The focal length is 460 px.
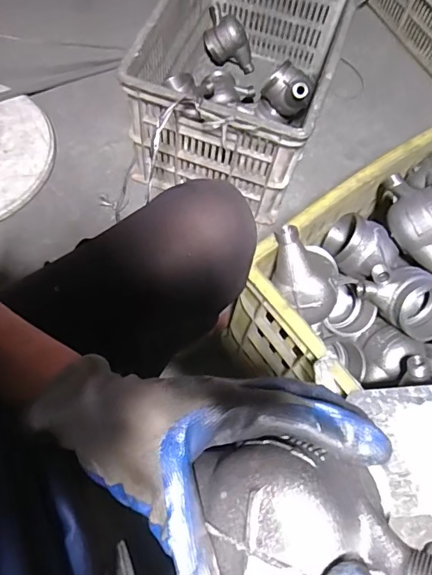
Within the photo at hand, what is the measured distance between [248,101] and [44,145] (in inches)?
17.18

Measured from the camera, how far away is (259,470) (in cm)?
22.3

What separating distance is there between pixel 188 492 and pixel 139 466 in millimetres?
27

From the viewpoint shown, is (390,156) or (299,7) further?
(299,7)

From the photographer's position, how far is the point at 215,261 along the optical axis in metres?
0.395

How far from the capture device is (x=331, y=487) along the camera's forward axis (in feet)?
0.721

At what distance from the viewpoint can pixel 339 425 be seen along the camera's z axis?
23.5cm

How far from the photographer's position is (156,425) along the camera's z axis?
23.4cm

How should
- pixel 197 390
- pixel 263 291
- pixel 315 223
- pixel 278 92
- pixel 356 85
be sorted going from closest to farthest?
pixel 197 390 → pixel 263 291 → pixel 315 223 → pixel 278 92 → pixel 356 85

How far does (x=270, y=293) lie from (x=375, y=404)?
0.524 feet

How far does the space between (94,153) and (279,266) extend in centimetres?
58.7

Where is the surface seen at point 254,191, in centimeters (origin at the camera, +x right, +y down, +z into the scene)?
(7.1, -17.8, 84.6)

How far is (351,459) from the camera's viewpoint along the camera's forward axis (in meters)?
0.234

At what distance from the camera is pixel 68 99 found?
3.316 ft

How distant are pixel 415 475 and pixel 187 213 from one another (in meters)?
0.338

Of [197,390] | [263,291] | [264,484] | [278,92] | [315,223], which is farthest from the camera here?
[278,92]

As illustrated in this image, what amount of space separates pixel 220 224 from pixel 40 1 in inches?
44.00

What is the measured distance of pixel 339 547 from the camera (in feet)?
0.672

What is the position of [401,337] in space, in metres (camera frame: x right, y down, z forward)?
(0.244, 0.066, 0.621)

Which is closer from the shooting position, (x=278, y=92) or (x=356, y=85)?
(x=278, y=92)

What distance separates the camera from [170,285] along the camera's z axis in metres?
0.398

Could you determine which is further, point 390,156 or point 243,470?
point 390,156

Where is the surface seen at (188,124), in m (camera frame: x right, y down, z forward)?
(-0.046, -0.268, 0.744)
